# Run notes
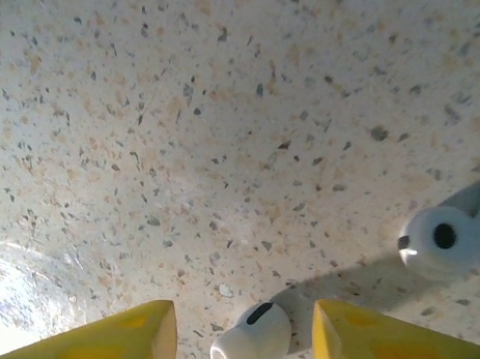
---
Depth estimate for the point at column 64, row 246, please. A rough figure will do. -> approximately 143 millimetres
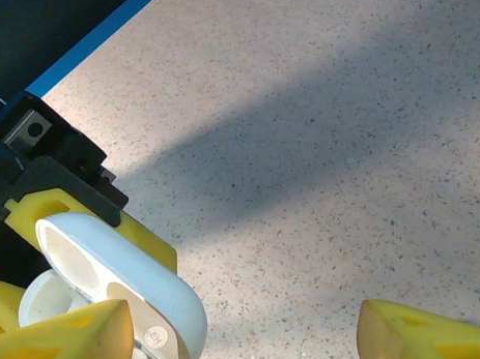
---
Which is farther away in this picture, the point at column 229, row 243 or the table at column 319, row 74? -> the table at column 319, row 74
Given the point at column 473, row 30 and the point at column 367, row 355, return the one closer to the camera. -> the point at column 367, row 355
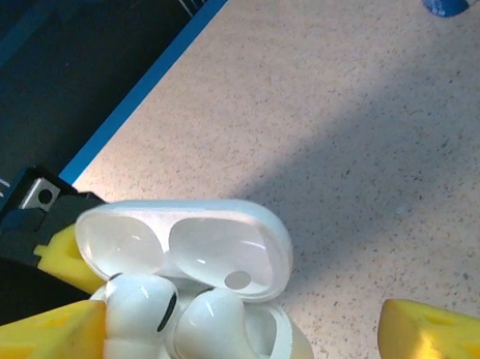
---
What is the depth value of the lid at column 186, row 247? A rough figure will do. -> approximately 100 millimetres
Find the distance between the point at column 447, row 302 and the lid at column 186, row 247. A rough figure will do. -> approximately 258 millimetres
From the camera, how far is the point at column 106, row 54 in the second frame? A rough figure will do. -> approximately 621 millimetres
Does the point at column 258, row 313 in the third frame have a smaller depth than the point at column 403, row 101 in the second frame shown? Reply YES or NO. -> YES
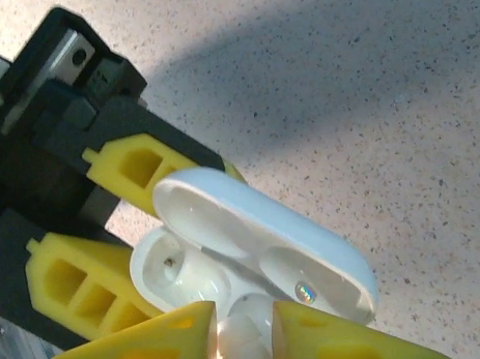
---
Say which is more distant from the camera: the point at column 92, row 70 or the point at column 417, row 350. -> the point at column 92, row 70
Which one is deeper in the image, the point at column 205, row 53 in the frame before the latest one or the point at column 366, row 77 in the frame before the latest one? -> the point at column 205, row 53 in the frame before the latest one
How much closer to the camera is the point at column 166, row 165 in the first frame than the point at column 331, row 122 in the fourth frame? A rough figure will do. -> 210 millimetres
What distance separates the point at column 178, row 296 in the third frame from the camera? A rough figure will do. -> approximately 104 millimetres
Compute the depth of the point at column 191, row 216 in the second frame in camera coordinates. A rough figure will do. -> approximately 412 millimetres
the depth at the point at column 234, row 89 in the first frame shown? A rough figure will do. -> approximately 105 millimetres
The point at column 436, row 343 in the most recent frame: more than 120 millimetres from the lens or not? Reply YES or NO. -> YES
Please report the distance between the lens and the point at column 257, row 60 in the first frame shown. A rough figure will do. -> approximately 101 millimetres
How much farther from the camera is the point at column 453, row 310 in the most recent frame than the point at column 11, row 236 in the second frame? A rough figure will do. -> 115 millimetres
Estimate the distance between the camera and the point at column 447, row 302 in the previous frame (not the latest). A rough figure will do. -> approximately 289 millimetres
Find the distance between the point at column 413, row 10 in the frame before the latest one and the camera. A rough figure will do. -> approximately 459 millimetres
